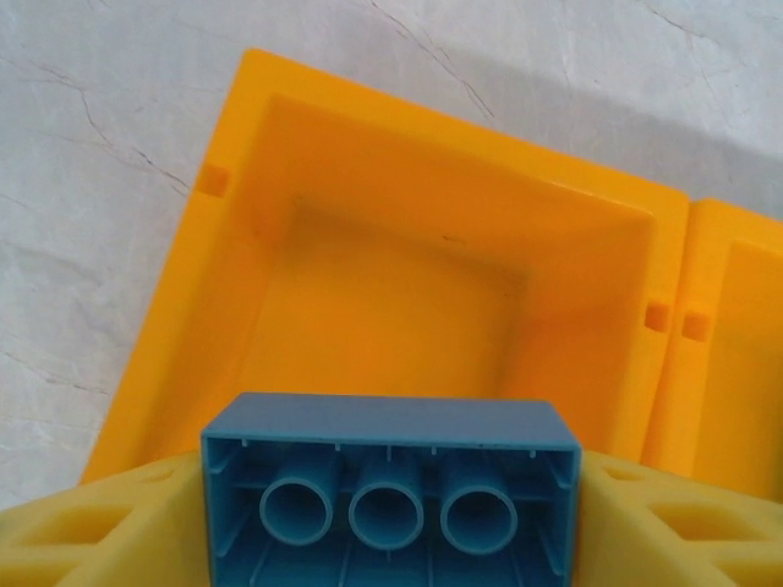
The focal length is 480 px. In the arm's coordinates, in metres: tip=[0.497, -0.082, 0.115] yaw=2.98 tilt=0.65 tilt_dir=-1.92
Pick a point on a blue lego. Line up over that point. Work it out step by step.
Blue lego: at (389, 484)
Spot straight below the gripper: (388, 476)
Error right in the image ~ -0.002 m
Error up in the image ~ 0.003 m
Image right, in the arm's axes = (cos(yaw), sin(yaw)) = (cos(2.98), sin(2.98)) = (-0.987, 0.161)
Image up, in the arm's axes = (-sin(yaw), cos(yaw)) = (-0.161, -0.987)
Move = error right * image right + error up * image up = -0.002 * (-0.987, 0.161) + 0.003 * (-0.161, -0.987) = (0.001, -0.003) m
New position = tip + move = (0.497, -0.082) + (0.001, -0.003) = (0.498, -0.085) m
Length of the move = sqrt(0.001**2 + (-0.003)**2) = 0.003 m
Lined up before the move (within 0.02 m)? 0.003 < 0.02, so yes
